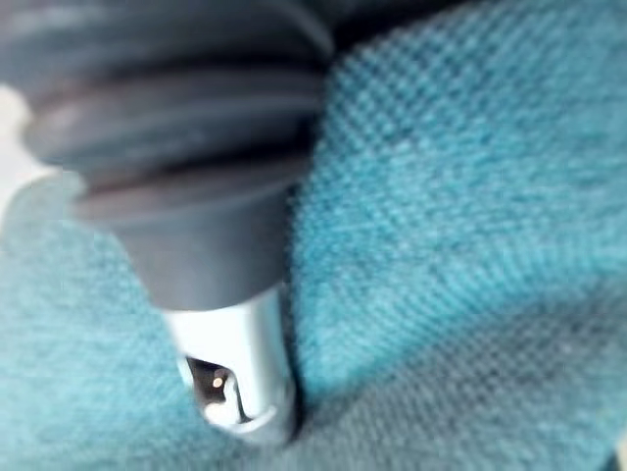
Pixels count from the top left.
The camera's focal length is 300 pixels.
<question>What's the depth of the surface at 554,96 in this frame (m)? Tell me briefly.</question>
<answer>The estimated depth of the surface at 554,96 from the camera is 0.057 meters.</answer>
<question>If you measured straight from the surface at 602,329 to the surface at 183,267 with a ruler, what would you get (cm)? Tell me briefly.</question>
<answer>The surface at 602,329 and the surface at 183,267 are 9.3 centimeters apart.</answer>
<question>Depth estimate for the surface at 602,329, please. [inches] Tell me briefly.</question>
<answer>Seen from the camera, the surface at 602,329 lies at a depth of 2.5 inches.</answer>
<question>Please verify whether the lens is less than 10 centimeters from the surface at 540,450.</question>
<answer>Yes.</answer>
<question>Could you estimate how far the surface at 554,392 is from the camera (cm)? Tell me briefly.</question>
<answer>The surface at 554,392 appears at a camera distance of 6.6 centimeters.</answer>
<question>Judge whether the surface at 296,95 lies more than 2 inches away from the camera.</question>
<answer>Yes.</answer>
